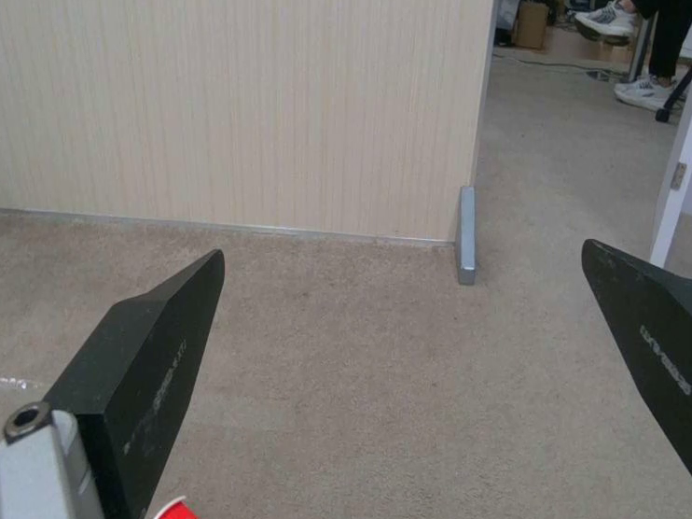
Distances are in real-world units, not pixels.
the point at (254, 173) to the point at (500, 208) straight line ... 66.9 centimetres
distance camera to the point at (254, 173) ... 101.7 centimetres
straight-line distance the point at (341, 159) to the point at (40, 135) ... 64.9 centimetres
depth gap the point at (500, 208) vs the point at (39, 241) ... 25.3 centimetres
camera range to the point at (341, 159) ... 99.1 centimetres
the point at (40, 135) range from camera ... 99.9 centimetres
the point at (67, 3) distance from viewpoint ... 86.2 centimetres
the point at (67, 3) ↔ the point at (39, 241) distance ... 37.5 centimetres
